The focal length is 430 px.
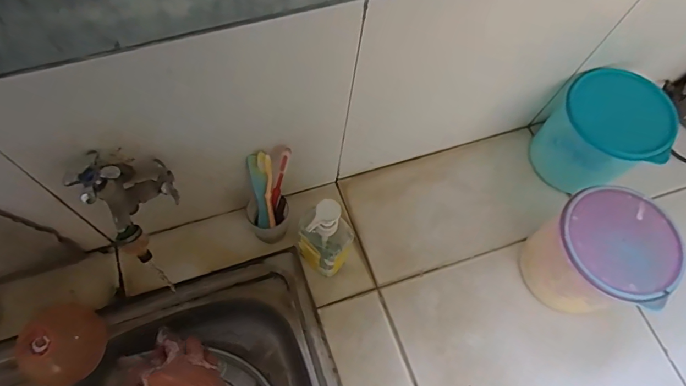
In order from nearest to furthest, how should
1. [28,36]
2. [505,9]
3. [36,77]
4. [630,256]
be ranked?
[28,36]
[36,77]
[630,256]
[505,9]

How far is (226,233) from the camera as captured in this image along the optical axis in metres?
0.702

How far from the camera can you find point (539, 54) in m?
0.809

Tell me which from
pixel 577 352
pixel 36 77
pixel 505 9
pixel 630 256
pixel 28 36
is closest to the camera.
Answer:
pixel 28 36

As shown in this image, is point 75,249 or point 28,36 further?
point 75,249

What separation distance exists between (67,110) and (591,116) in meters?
0.725

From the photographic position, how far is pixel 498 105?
0.843 meters

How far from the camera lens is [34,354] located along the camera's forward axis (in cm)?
52.7

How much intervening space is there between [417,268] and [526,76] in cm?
41.1

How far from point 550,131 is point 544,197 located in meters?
0.117

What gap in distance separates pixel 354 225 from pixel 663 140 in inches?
19.16

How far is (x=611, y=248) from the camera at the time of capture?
1.986 ft

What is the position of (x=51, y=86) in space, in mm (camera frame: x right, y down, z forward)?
(-265, -97, 379)

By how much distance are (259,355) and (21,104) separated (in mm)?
533

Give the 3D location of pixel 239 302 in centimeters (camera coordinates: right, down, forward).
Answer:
(-17.6, 18.5, 70.5)

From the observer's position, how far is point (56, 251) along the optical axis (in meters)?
0.599

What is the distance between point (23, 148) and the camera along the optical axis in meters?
0.436

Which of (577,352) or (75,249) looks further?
(577,352)

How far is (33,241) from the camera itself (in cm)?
55.0

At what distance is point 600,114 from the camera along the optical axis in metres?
0.709

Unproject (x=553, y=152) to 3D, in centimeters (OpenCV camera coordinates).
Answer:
(36.4, -6.8, 78.5)

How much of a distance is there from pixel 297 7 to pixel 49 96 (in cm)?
24.6

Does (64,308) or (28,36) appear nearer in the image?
(28,36)
